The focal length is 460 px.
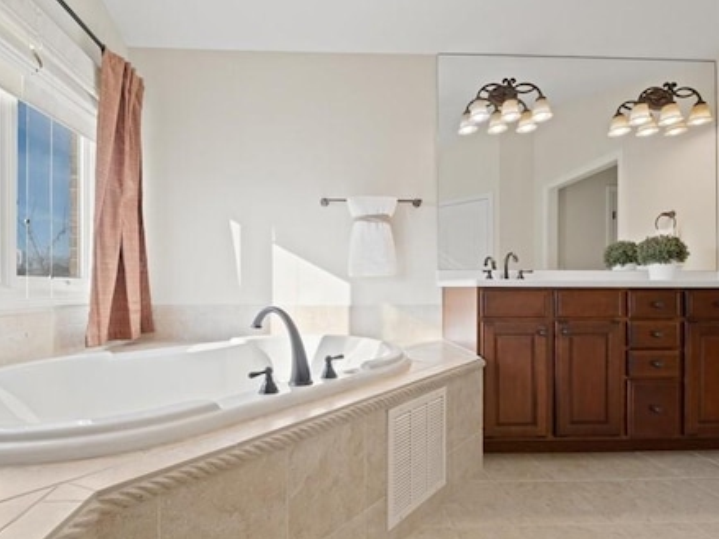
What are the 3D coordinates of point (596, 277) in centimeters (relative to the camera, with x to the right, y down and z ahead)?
(146, 6, 296)

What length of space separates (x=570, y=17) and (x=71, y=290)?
304 centimetres

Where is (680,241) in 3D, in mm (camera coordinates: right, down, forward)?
(1885, -156, 2875)

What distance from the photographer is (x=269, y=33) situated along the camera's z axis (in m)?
2.69

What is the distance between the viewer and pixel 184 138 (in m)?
2.71

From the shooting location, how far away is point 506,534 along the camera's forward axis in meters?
1.58

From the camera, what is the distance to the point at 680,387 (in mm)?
2406

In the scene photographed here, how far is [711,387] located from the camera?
2.42m

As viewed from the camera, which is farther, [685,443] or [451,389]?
[685,443]

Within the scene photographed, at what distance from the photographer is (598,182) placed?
118 inches

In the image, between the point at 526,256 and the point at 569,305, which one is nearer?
the point at 569,305

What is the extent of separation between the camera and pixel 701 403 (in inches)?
94.8

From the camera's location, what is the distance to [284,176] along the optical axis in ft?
9.17

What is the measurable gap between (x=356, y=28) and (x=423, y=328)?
1.78 m

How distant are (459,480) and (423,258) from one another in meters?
1.35

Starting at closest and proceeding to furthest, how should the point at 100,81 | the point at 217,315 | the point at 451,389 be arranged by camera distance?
the point at 451,389 < the point at 100,81 < the point at 217,315

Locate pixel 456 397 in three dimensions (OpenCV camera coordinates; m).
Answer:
(0.40, 0.54, 1.96)

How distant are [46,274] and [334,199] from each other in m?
1.56

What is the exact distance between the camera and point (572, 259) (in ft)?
9.73

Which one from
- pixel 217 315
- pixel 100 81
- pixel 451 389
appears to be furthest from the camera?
pixel 217 315

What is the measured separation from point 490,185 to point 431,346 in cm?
111

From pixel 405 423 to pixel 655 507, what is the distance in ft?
3.60

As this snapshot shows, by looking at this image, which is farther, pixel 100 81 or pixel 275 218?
pixel 275 218
